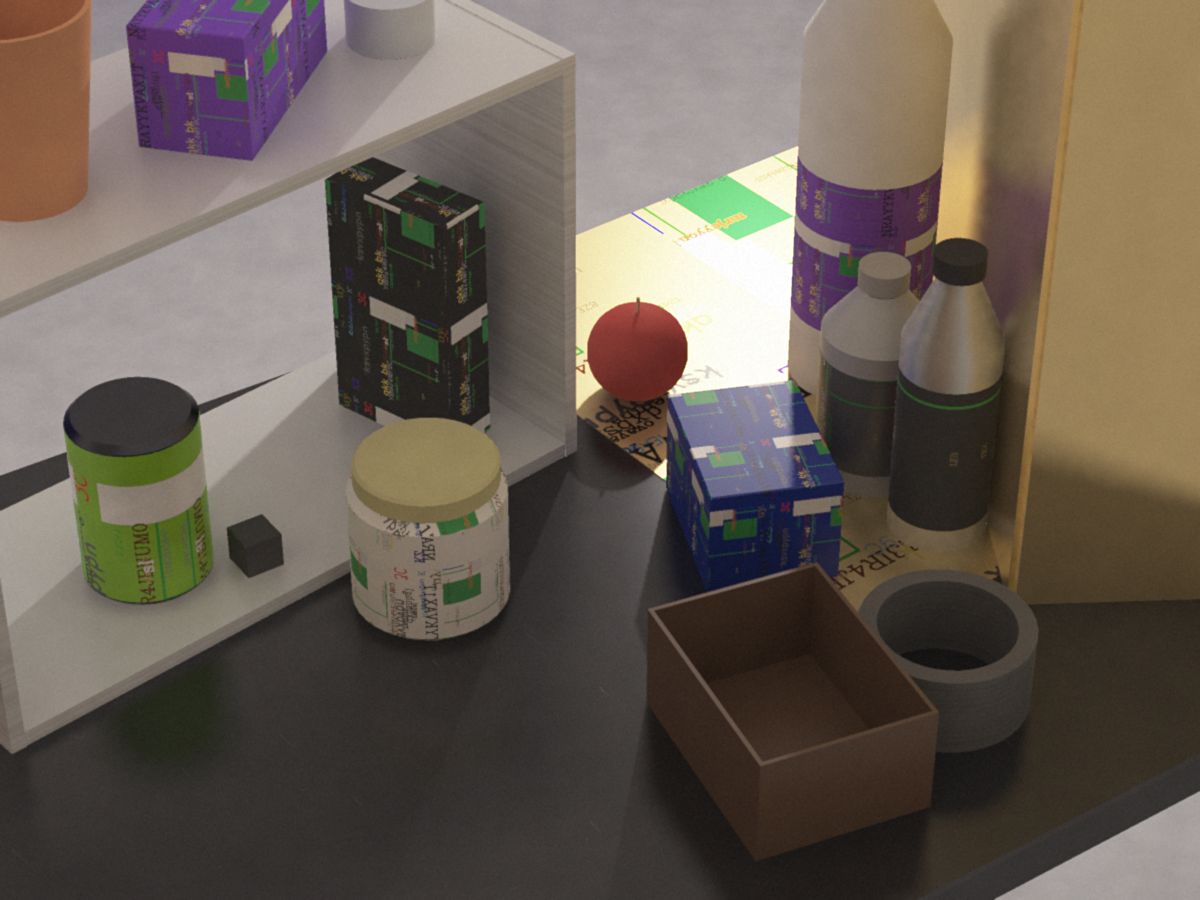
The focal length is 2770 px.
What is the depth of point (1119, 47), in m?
1.365
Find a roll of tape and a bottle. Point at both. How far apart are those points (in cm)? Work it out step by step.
Roll of tape: at (967, 629), depth ≈ 152.5 cm
Bottle: at (947, 406), depth ≈ 154.8 cm
Difference in the image plane ≈ 12.4 cm
Depth difference = 154.8 - 152.5 = 2.3 cm
Total distance = sqrt(difference in the image plane^2 + depth difference^2) = sqrt(12.4^2 + 2.3^2) = 12.6 cm
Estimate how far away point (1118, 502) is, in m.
1.531
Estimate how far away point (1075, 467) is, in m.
1.515
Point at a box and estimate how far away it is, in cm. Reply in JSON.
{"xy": [752, 482], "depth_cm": 154.8}
